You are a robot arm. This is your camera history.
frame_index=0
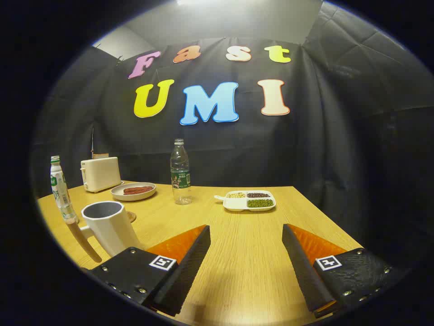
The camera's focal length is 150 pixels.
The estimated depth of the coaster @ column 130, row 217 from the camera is 0.312 m.
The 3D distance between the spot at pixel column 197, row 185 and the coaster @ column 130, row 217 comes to 0.554 m.
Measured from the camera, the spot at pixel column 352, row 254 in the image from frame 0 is 0.045 m away.
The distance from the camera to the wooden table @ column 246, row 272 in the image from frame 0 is 0.146 m.
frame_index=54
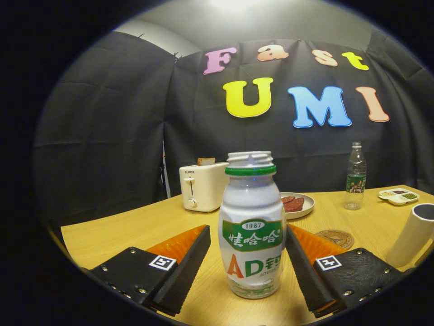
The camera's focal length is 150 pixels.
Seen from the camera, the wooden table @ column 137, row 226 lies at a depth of 0.311 m.
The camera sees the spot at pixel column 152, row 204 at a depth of 0.534 m.
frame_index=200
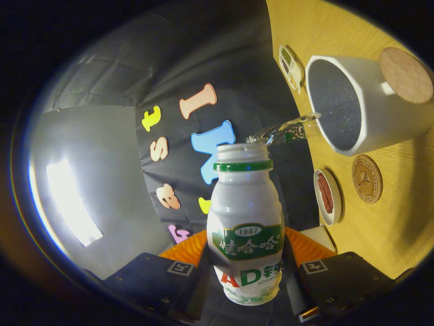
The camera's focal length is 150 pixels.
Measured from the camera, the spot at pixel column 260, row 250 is 0.079 m away.
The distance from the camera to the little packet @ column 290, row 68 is 0.329 m.
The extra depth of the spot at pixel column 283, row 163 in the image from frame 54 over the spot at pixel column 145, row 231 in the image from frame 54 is 0.418 m.
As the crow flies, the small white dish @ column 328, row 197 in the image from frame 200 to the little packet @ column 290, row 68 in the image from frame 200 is 0.455 m.
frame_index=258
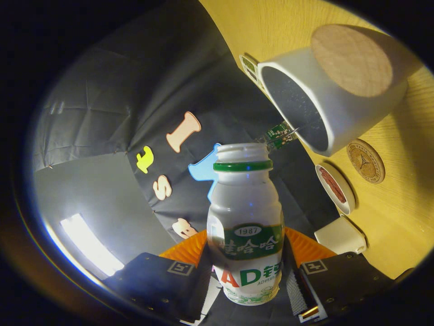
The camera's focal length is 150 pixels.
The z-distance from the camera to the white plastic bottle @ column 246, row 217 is 0.083 m.
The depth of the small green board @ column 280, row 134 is 0.336 m.
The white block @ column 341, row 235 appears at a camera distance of 0.286 m.
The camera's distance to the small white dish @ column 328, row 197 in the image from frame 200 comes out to 0.294 m.
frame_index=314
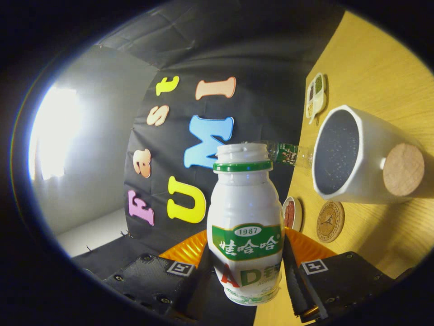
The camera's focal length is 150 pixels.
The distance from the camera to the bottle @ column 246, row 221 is 0.081 m.
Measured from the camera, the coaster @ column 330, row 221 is 0.157 m away.
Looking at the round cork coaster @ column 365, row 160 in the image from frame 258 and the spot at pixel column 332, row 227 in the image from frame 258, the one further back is the spot at pixel column 332, row 227 in the image from frame 258.
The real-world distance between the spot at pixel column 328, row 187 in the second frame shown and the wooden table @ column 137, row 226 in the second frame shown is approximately 0.839 m.
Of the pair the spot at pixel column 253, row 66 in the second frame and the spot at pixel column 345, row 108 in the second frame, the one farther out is the spot at pixel column 253, row 66 in the second frame.
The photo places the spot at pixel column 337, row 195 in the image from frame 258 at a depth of 0.299 m.
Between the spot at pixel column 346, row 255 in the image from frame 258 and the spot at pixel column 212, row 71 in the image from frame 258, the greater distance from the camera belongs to the spot at pixel column 212, row 71 in the image from frame 258.
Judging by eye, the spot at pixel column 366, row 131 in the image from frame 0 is 0.441 m from the camera.
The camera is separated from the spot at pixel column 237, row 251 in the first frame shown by 0.201 m.
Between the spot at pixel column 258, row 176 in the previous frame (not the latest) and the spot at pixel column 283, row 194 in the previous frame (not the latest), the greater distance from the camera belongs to the spot at pixel column 283, row 194 in the previous frame (not the latest).
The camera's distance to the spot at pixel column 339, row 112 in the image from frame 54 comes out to 0.569 m.
